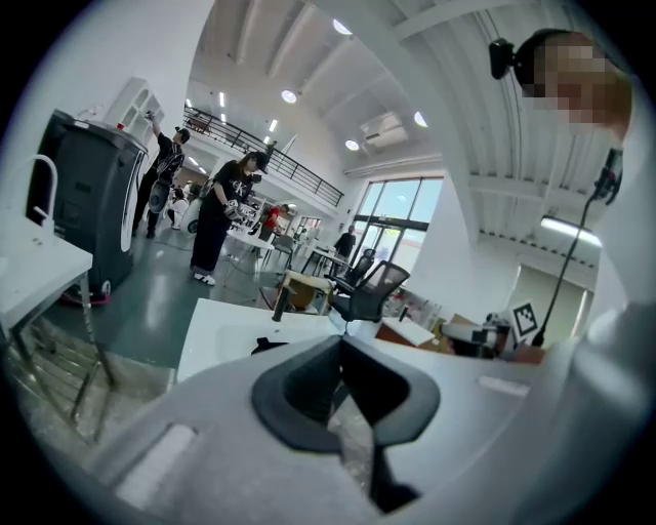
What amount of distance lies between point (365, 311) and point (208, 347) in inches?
48.90

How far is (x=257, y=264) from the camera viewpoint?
10.000 feet

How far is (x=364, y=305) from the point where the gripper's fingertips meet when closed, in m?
1.350

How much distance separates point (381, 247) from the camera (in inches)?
210.57

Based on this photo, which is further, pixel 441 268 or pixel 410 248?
pixel 410 248

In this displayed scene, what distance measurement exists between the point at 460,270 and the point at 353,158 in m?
6.390

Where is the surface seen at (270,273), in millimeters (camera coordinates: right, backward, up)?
(-1275, -2869, -235)

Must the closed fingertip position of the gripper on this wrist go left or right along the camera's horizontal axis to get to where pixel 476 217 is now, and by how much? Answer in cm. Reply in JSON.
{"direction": "right", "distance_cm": 257.4}

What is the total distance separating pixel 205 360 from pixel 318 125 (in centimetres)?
781.1

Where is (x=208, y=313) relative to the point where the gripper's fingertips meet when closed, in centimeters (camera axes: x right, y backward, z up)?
(-52.4, -39.8, -15.9)

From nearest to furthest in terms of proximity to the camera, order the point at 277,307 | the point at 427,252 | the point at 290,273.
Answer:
the point at 277,307 < the point at 290,273 < the point at 427,252

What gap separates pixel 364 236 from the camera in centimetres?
596.8

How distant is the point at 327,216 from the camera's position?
730.6cm

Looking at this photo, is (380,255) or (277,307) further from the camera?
(380,255)

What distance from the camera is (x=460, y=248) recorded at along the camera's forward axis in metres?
3.191

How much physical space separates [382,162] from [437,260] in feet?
14.032

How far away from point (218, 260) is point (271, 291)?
182.7cm

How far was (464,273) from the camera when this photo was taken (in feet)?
9.844

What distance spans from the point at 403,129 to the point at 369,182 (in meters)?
2.648

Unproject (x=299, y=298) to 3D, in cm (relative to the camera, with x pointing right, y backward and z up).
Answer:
(-24.8, -103.7, -26.1)

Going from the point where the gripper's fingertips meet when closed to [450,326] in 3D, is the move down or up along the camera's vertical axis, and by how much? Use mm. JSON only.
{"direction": "down", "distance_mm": 66}

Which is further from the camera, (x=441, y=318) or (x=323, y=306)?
(x=441, y=318)

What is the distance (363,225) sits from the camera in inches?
241.32

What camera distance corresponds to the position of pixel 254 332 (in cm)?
61.7

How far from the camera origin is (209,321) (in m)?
0.473

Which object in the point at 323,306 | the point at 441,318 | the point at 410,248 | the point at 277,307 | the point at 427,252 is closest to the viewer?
the point at 277,307

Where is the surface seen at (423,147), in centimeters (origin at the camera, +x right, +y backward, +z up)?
(299.4, -414.0, 389.0)
